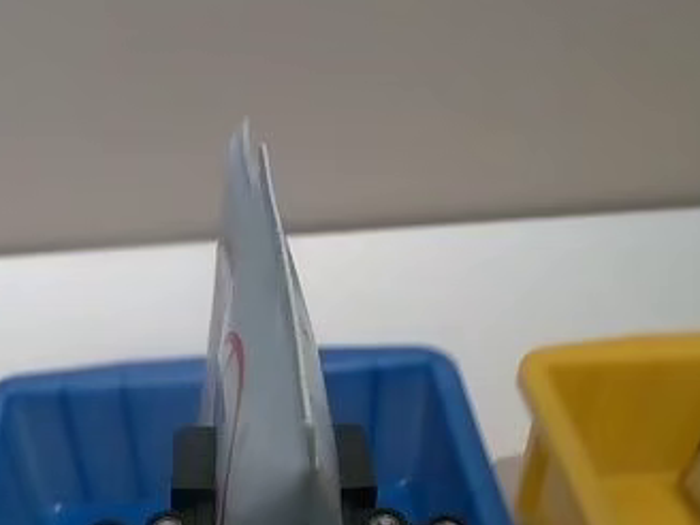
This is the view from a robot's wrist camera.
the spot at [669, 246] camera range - 55.2 centimeters
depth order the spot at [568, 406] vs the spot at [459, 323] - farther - the spot at [459, 323]
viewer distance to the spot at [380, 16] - 44.0 centimeters
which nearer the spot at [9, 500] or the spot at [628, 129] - the spot at [9, 500]
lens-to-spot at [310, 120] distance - 46.5 centimeters
